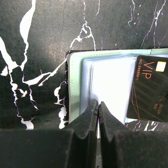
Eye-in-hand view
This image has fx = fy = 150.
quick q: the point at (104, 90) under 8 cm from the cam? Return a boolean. false
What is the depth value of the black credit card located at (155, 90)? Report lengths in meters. 0.164 m, roughly.
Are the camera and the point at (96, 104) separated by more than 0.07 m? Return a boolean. true
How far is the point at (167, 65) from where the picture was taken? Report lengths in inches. The camera is 5.8 in from the point at (167, 65).
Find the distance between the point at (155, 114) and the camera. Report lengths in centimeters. About 17.8 cm from the camera.
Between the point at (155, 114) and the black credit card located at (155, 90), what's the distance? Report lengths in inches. That's roughly 1.3 in.
